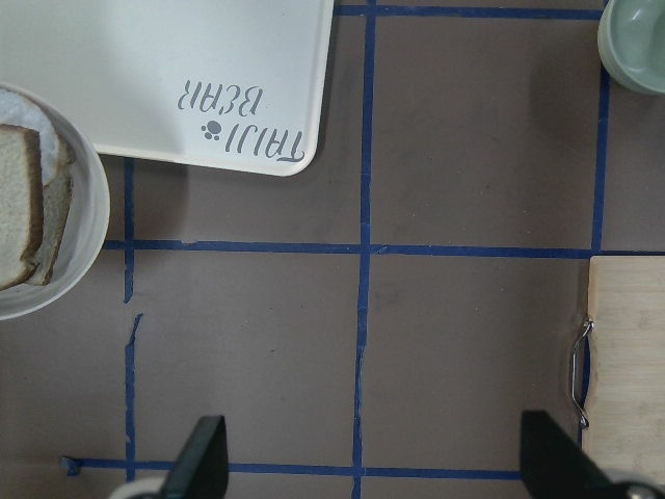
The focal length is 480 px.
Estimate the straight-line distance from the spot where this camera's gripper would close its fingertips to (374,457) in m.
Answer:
0.391

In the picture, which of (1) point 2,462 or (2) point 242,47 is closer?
(2) point 242,47

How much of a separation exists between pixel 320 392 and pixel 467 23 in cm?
40.4

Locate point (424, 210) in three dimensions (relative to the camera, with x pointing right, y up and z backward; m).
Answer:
(0.092, 0.040, -0.494)

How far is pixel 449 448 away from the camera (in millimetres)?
512

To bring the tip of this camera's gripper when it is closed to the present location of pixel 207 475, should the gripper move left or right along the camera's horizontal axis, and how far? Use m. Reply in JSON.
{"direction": "left", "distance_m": 0.044}

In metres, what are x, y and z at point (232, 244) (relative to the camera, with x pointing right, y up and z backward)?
(-0.106, 0.005, -0.500)

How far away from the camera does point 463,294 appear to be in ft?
1.639

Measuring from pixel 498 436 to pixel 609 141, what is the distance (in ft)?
1.061

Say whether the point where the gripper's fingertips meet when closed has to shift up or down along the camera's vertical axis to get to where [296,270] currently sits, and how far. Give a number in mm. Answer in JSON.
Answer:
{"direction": "up", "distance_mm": 36}

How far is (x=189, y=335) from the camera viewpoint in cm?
50.6

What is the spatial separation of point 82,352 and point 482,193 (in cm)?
44.7

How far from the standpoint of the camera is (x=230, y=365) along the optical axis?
1.668 ft

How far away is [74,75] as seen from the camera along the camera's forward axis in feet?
1.600

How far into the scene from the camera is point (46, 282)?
42.3 centimetres

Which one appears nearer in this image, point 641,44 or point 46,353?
point 641,44

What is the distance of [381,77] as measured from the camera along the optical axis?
485 mm

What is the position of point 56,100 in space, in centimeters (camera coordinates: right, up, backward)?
(-28.3, 15.2, -49.0)

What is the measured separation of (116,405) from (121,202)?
0.215 m

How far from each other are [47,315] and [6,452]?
0.530 ft

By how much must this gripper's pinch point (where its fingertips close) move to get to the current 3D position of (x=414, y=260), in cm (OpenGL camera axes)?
(7.0, 4.7, -33.8)

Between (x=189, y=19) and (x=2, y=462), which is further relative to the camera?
(x=2, y=462)

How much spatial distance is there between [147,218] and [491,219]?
1.161 feet

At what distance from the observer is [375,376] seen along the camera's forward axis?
1.665 ft

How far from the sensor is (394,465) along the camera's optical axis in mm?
514
